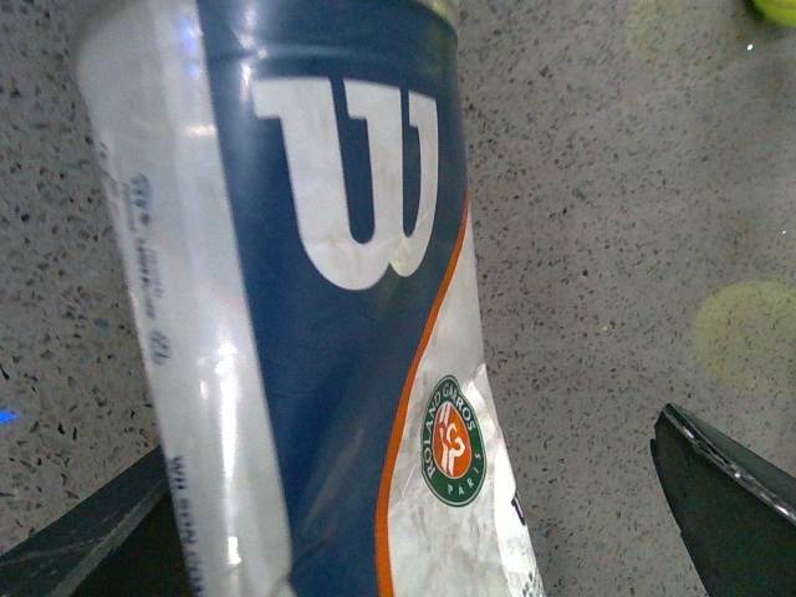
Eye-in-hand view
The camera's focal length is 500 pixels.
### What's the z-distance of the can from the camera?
around 63 mm

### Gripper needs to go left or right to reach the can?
left

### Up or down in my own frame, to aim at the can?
up

